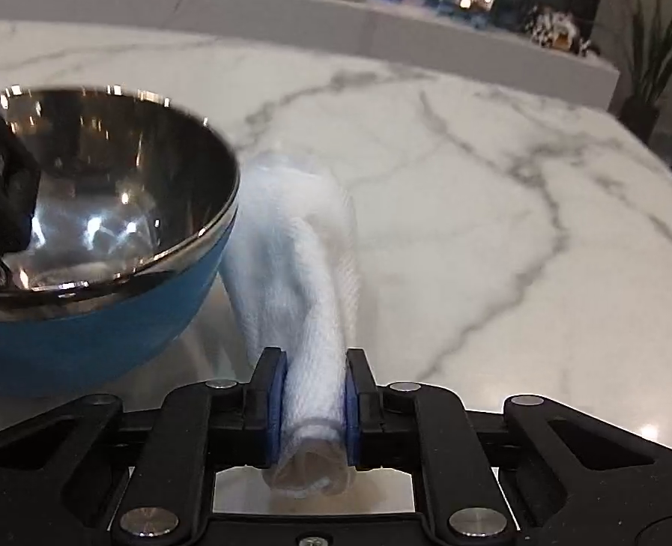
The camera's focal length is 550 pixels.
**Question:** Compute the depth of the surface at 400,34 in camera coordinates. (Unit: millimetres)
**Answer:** Close to 1359 mm.

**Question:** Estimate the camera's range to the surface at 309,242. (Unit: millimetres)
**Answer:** Depth: 153 mm.

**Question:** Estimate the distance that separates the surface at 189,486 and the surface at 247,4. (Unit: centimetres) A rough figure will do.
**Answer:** About 144 cm, straight-line.

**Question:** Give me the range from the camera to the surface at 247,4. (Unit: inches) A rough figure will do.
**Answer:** Roughly 51 in.

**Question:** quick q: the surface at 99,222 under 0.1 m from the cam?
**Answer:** no

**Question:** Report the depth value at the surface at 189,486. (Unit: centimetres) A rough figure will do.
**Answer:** Maybe 6 cm.

